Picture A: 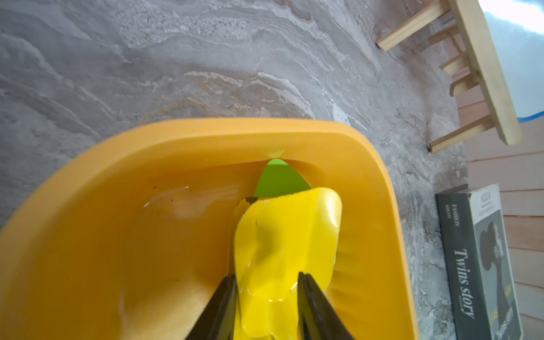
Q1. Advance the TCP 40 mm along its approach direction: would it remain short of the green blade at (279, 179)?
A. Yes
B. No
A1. A

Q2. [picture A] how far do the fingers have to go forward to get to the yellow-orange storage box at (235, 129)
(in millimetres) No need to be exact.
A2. 8 mm

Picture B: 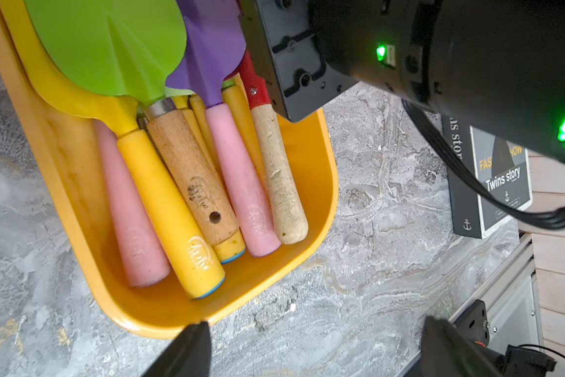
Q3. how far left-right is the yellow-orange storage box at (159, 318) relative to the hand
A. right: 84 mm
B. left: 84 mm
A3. B

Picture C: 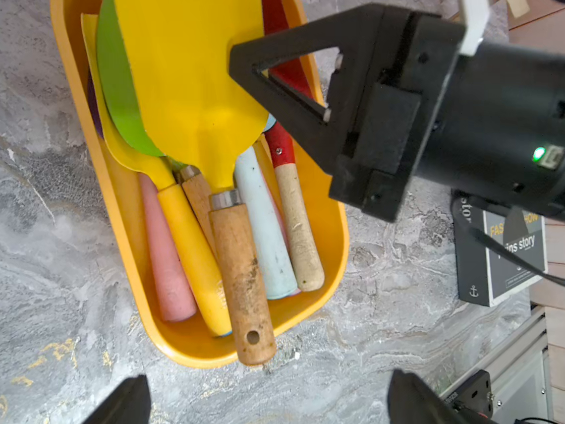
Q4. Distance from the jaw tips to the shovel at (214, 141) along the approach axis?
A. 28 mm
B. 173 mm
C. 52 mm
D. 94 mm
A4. D

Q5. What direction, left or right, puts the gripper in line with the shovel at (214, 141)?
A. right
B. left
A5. B

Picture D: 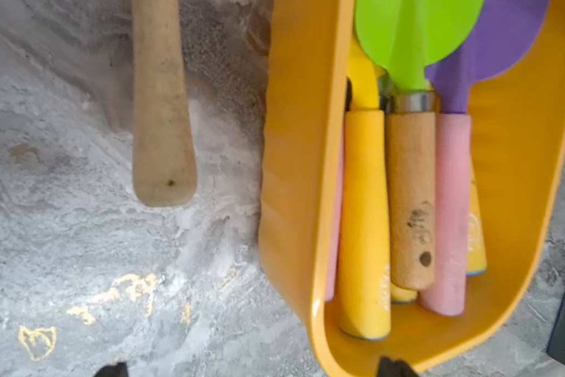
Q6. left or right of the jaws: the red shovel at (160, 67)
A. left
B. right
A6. A

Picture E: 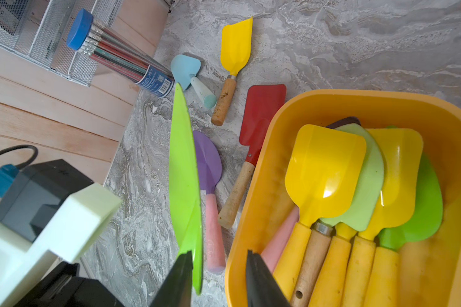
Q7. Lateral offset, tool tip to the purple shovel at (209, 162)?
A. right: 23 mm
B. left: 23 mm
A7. B

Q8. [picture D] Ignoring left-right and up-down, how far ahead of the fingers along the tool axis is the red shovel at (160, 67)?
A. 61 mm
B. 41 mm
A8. A

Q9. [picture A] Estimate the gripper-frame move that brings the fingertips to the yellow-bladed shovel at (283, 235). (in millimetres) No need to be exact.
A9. Right: 9 mm; up: 13 mm; forward: 16 mm

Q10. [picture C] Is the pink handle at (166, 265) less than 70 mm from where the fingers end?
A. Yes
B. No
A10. B

